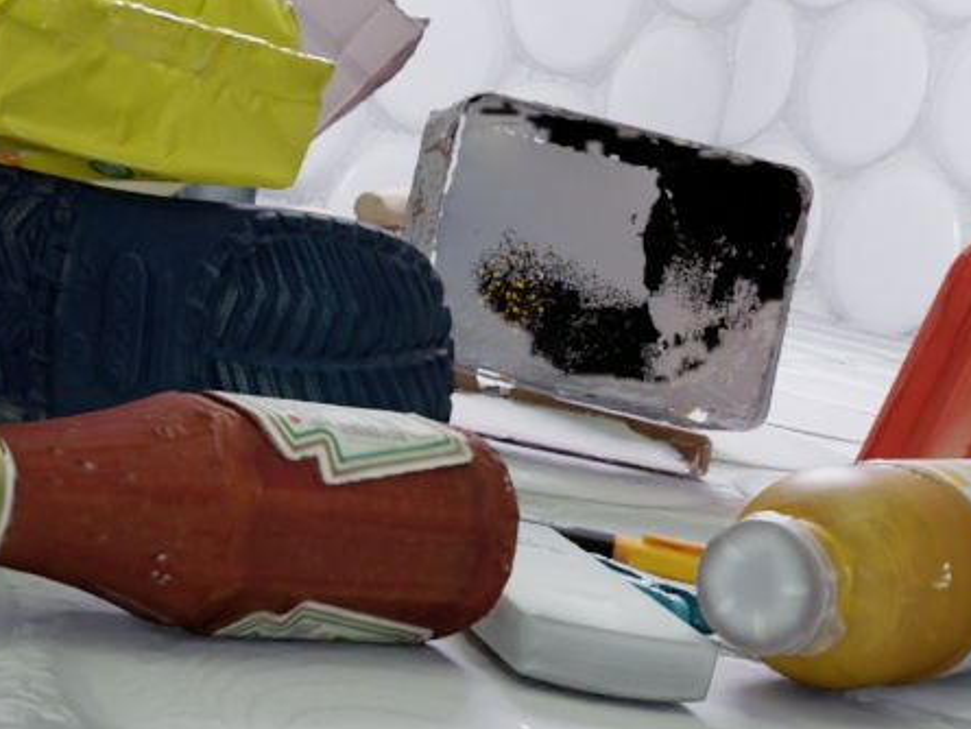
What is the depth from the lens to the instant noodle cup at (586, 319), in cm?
115.6
